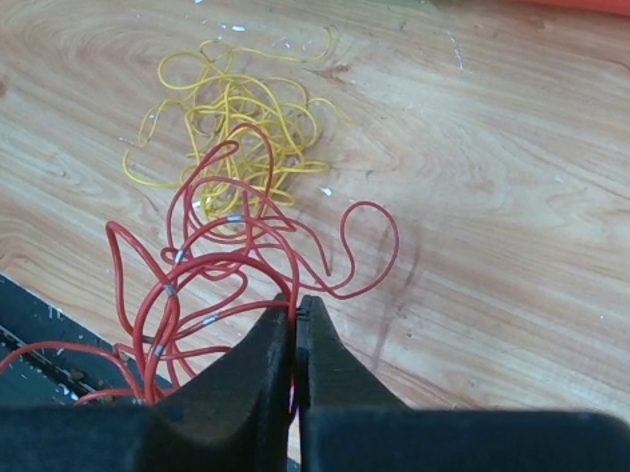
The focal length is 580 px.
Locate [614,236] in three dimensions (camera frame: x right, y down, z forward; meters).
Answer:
(0.141, 0.000, 0.267)

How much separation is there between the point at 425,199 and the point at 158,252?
0.165 meters

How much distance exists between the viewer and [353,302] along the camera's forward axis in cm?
30.5

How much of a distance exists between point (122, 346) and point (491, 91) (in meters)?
0.255

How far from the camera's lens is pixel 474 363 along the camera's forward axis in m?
0.279

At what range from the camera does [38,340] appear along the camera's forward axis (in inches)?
14.96

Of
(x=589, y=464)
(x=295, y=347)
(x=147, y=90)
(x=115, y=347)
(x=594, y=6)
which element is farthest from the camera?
(x=147, y=90)

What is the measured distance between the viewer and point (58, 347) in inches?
14.53

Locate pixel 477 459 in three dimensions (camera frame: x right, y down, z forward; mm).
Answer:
(9, 13, 32)

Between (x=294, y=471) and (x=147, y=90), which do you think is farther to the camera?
(x=147, y=90)

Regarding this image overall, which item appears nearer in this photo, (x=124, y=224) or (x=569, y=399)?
(x=569, y=399)

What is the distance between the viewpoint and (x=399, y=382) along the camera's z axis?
0.950 feet

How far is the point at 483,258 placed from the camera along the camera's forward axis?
0.938ft

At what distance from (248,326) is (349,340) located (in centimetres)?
5.8

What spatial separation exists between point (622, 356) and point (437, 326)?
85 millimetres

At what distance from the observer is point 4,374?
379mm

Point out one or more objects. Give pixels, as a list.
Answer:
- yellow wires [242, 118]

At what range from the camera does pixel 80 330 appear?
36.9 cm
